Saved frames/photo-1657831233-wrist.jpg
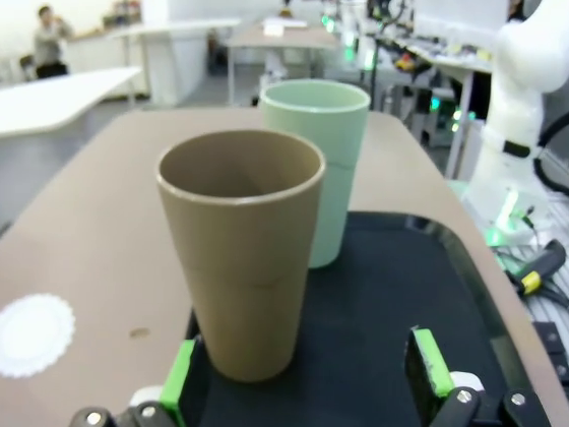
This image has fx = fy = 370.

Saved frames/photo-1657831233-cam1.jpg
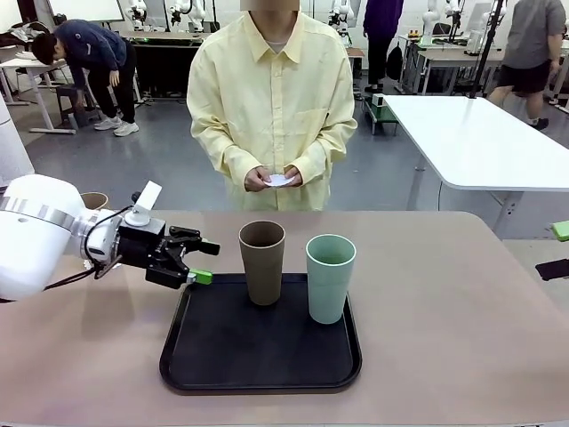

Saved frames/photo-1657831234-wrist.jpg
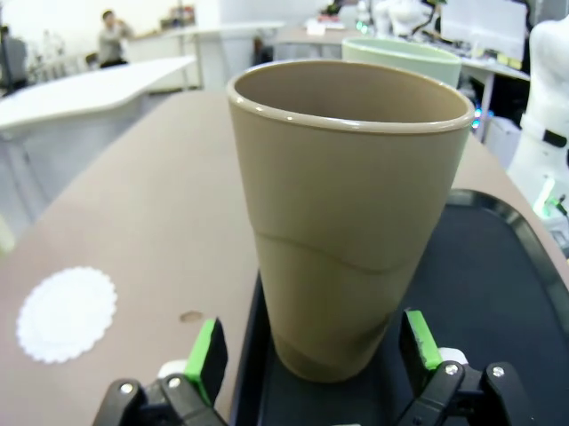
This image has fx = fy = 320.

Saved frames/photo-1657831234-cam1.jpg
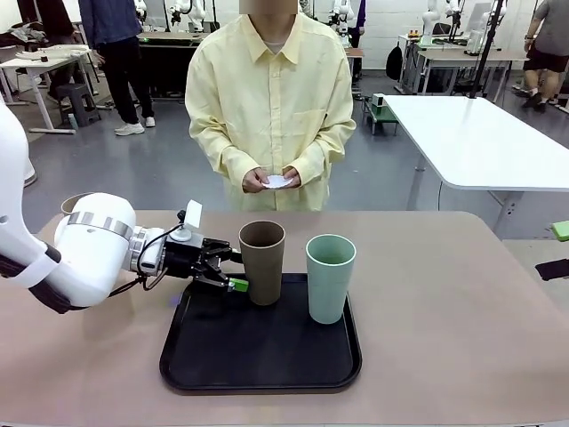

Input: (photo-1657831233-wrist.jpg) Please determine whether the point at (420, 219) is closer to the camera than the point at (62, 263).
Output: No.
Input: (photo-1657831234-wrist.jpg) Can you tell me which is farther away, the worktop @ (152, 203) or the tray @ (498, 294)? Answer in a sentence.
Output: Of the two, the worktop @ (152, 203) and the tray @ (498, 294), the farther is the worktop.
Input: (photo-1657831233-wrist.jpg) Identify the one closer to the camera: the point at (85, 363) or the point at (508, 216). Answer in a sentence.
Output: Between the point at (508, 216) and the point at (85, 363), the nearer to the camera turns out to be the point at (85, 363).
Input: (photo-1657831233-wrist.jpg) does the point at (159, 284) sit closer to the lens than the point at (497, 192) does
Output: Yes.
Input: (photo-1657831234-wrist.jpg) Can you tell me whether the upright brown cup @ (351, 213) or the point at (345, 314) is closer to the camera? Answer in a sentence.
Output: Looking at the upright brown cup @ (351, 213) and the point at (345, 314), what sits nearer the lens is the upright brown cup @ (351, 213).
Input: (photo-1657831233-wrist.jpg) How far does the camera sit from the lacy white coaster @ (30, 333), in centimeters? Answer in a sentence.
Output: The lacy white coaster @ (30, 333) is at a depth of 26.4 cm.
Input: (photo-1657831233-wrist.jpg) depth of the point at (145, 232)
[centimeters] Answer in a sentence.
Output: The range from the camera to the point at (145, 232) is 39.6 cm.
